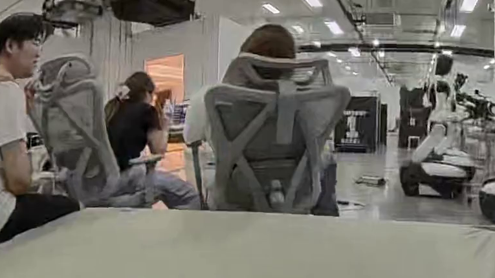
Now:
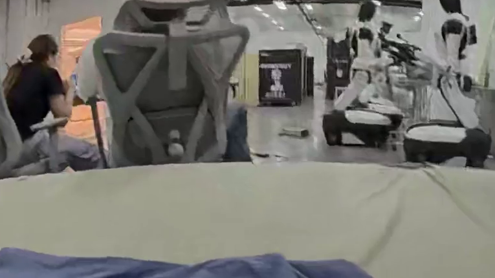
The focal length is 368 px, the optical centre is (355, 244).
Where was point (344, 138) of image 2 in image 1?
[421, 189]
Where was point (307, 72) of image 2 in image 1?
[380, 119]
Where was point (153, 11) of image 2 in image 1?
[262, 69]
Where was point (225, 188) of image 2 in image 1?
[333, 241]
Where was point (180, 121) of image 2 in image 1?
[282, 171]
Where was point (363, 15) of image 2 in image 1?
[441, 70]
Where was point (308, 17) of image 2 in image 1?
[381, 64]
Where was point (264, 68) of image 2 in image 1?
[340, 114]
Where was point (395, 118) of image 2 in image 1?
[469, 170]
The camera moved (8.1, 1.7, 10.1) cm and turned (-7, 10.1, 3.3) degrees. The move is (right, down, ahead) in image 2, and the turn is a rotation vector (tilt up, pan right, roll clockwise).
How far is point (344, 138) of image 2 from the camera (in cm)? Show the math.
In image 1: (421, 189)
Lens distortion: small
Corrected for the turn = (421, 189) rotated by (7, -10.1, -3.3) degrees = (352, 141)
Parallax in x = 352 - 344 = 8 px, too small to triangulate
Depth by eye ≈ 377.6 cm
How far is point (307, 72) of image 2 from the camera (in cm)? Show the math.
In image 1: (380, 119)
Lens distortion: too large to triangulate
Depth by eye ≈ 708.4 cm
